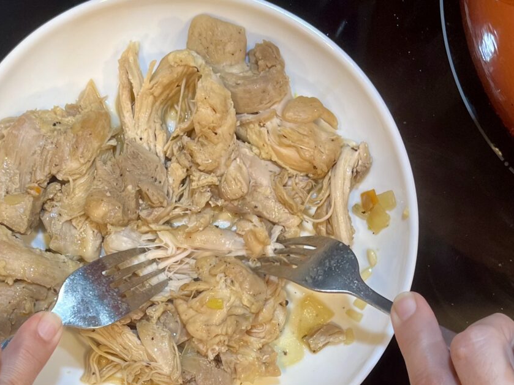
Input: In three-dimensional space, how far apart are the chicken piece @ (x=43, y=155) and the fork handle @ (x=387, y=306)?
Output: 21.3 centimetres
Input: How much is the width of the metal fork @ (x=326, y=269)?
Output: 3.1 centimetres
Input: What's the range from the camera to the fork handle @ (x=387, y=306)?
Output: 36.0 centimetres
